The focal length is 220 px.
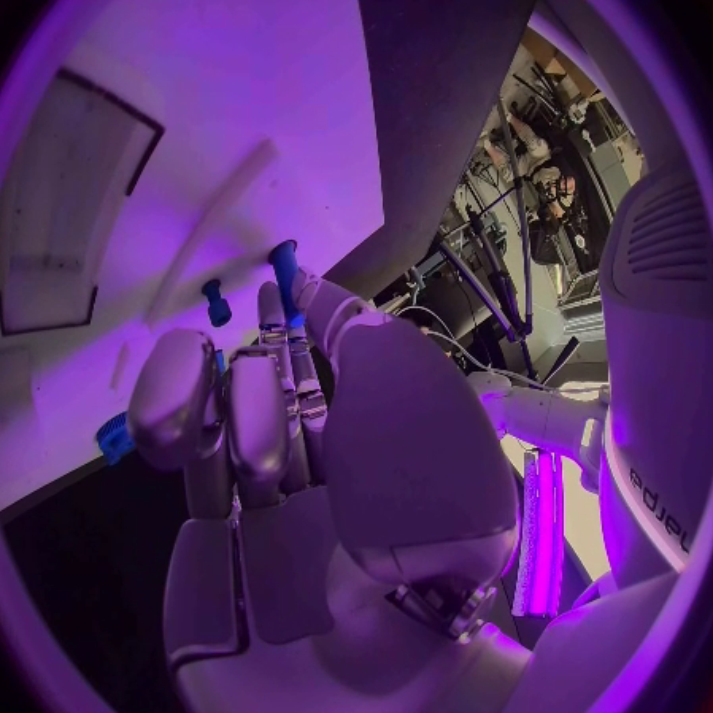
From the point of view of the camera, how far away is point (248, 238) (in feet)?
0.34

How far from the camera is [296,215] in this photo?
119 millimetres

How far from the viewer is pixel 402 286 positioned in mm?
1488

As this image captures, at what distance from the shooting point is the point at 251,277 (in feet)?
0.45

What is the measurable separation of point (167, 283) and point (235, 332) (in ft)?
0.35

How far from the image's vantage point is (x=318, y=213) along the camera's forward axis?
0.438 ft

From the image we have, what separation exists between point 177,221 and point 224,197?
0.02 meters

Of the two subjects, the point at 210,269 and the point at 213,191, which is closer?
the point at 213,191

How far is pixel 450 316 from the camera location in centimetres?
150.5

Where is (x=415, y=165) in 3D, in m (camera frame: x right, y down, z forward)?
(0.054, -0.136, 0.159)

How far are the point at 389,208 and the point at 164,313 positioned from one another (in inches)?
8.41

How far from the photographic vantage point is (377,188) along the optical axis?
155 millimetres

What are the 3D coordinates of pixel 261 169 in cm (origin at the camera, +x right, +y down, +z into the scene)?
(-4.2, -6.8, 7.6)

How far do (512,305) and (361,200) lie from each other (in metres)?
0.64

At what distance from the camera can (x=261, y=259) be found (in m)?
0.13

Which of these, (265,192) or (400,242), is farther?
(400,242)

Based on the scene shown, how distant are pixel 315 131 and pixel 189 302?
0.346ft

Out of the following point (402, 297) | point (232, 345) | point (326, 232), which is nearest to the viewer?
point (326, 232)

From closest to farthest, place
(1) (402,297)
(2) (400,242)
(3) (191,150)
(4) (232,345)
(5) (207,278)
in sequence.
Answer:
(3) (191,150) < (5) (207,278) < (4) (232,345) < (2) (400,242) < (1) (402,297)

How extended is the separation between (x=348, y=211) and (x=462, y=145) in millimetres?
142

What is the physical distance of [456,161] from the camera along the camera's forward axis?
188 millimetres

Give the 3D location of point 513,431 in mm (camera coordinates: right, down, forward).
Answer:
(321, 120, 358)

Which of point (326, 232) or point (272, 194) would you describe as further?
point (326, 232)
